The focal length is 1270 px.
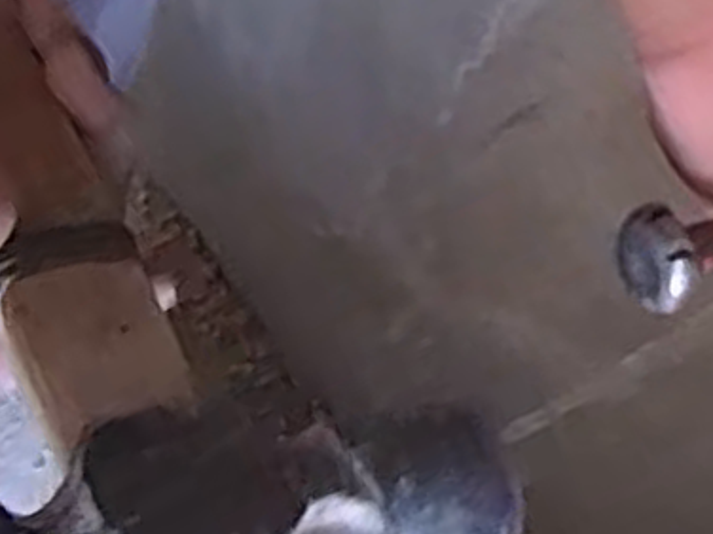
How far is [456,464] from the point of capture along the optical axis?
230 mm

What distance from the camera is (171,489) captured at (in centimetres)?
20.5

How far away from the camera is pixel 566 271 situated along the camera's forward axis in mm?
806

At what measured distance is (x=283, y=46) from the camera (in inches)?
35.83

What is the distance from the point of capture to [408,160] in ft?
2.917

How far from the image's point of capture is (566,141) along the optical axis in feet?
2.428

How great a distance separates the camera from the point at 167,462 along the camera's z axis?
209 mm

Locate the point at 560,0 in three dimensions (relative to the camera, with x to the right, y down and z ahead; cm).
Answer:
(9.7, -13.2, 67.4)

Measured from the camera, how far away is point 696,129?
378 mm

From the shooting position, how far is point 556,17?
0.686 meters
